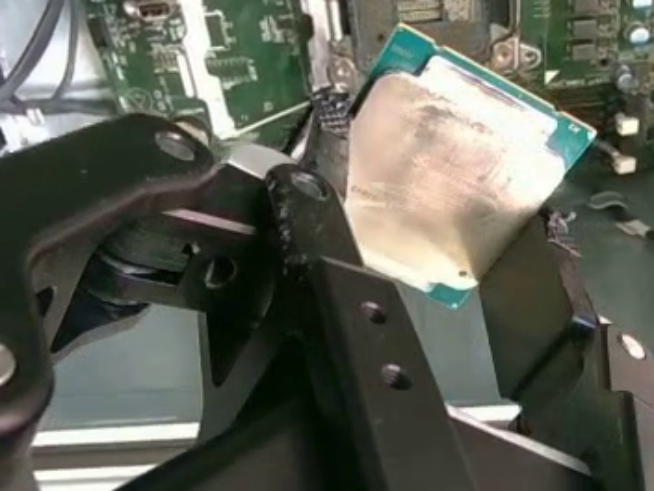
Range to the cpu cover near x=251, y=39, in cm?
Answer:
32.4
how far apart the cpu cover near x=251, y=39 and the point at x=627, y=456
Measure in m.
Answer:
0.272
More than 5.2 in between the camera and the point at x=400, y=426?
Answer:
no
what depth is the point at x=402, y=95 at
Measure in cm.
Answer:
13.4
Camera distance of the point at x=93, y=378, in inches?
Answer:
11.2
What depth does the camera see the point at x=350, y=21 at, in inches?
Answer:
12.2
